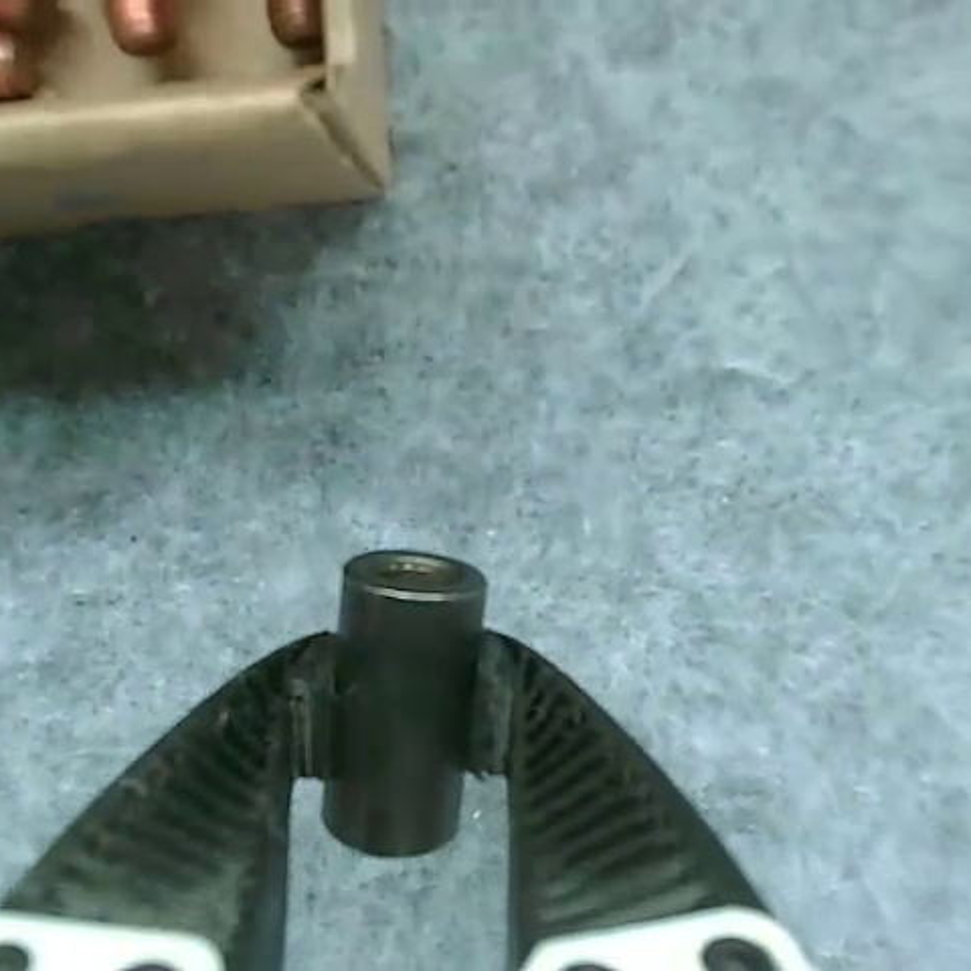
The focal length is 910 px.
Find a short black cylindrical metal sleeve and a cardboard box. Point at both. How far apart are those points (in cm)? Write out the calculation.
Short black cylindrical metal sleeve: pixel (413, 607), depth ≈ 10.9 cm
Cardboard box: pixel (259, 130), depth ≈ 9.6 cm
Gap across the image ≈ 5.4 cm
Depth gap = 10.9 - 9.6 = 1.3 cm
Total distance = √(gap across the image² + depth gap²) = √(5.4² + 1.3²) = 5.6 cm
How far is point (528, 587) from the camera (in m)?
0.15
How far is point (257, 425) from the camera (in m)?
0.15
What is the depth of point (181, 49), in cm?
14.3
